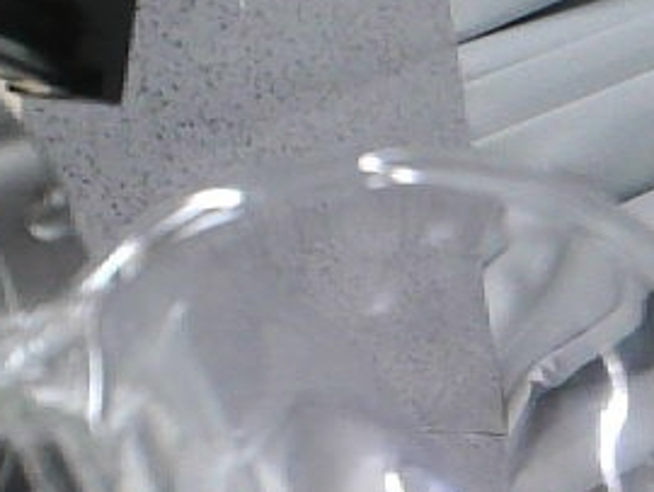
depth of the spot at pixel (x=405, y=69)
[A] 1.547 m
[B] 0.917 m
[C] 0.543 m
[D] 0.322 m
C
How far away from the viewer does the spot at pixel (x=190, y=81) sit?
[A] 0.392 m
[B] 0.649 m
A
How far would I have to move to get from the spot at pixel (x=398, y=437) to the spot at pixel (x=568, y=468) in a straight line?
0.020 m.
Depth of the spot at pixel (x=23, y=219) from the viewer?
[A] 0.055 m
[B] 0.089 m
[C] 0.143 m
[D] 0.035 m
B
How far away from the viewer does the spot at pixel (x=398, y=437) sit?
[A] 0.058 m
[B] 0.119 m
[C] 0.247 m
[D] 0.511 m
B
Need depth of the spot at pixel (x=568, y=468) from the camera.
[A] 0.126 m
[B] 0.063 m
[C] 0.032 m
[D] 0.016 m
A
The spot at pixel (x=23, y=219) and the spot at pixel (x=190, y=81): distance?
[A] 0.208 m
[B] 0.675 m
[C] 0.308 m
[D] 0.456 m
C
